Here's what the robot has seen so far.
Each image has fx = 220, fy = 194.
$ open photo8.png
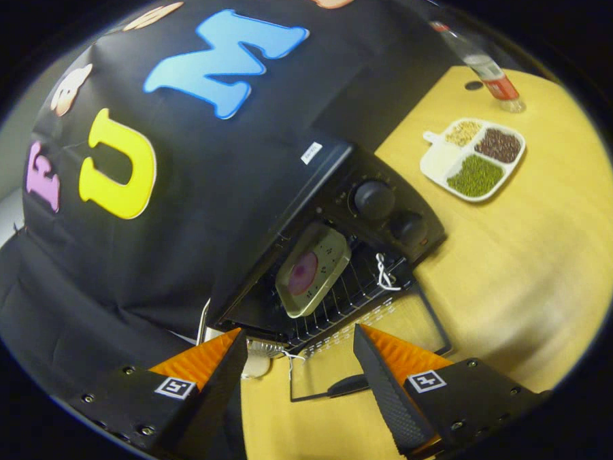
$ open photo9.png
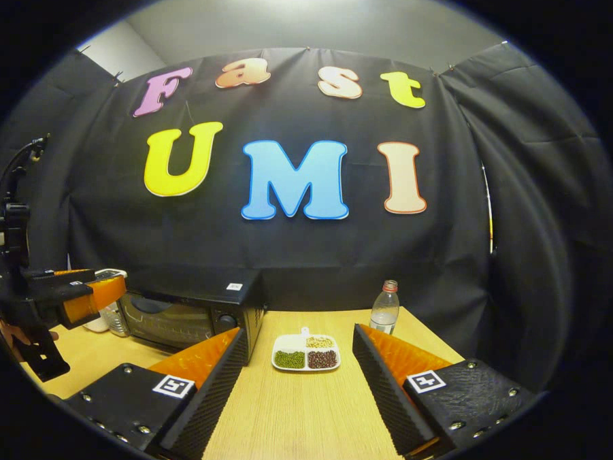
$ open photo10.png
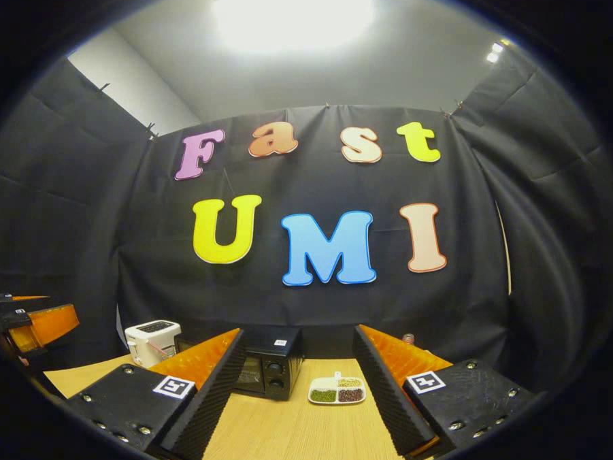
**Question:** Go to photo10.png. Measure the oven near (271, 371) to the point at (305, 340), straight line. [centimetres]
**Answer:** The 3D distance between the oven near (271, 371) and the point at (305, 340) comes to 30.8 centimeters.

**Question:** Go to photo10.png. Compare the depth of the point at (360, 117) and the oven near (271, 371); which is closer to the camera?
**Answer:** Between the point at (360, 117) and the oven near (271, 371), the lens is nearest to the oven near (271, 371).

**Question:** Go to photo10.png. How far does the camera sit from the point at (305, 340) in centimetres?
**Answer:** Along the camera's viewing axis, the point at (305, 340) is 69.1 centimeters out.

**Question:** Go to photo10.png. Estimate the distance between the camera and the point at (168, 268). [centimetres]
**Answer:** The range from the camera to the point at (168, 268) is 80.0 centimeters.

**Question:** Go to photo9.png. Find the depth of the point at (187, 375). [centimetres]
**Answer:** The z-distance from the camera to the point at (187, 375) is 6.5 centimeters.

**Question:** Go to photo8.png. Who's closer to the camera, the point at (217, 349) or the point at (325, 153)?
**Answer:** Comparing how far the point at (217, 349) and the point at (325, 153) are from the camera, the nearer is the point at (217, 349).

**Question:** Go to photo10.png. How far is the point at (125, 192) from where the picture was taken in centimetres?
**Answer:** Relative to the camera, the point at (125, 192) sits at a depth of 82.9 centimeters.

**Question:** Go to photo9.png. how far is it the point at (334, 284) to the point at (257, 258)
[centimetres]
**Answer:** The segment joining the point at (334, 284) and the point at (257, 258) has a length of 26.0 centimeters.

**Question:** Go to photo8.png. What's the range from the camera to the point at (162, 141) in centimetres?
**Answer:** The camera sees the point at (162, 141) at a depth of 36.5 centimeters.

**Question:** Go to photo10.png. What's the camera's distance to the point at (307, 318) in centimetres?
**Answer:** The camera sees the point at (307, 318) at a depth of 70.5 centimeters.

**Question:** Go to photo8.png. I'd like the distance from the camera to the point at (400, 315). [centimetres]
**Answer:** The z-distance from the camera to the point at (400, 315) is 24.8 centimeters.

